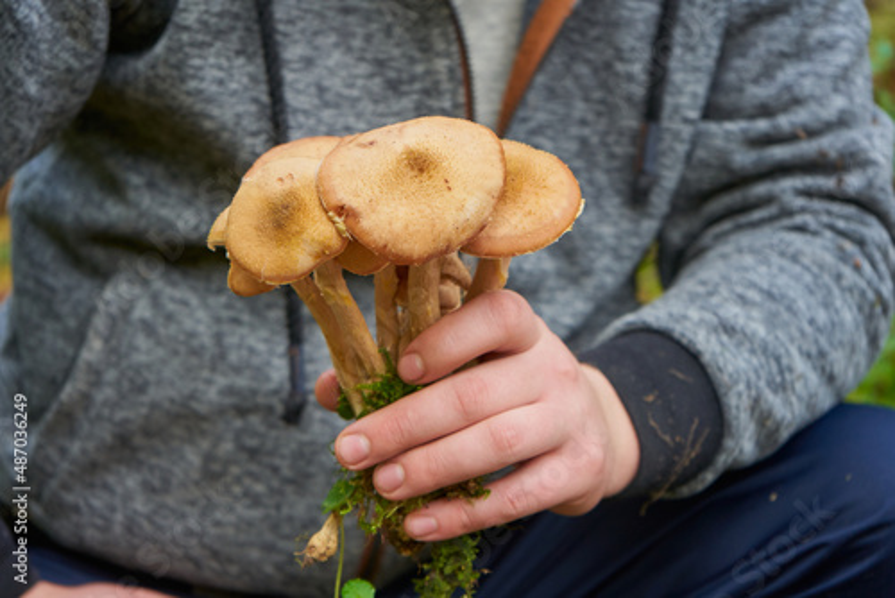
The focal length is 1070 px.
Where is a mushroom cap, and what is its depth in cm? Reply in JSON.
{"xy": [414, 187], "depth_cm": 35.3}
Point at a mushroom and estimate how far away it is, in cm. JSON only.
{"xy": [292, 255], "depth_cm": 35.8}
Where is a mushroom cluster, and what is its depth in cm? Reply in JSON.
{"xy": [391, 228], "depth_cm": 34.7}
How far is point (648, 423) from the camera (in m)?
0.485
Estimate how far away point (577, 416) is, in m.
0.431
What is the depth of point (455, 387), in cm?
40.6
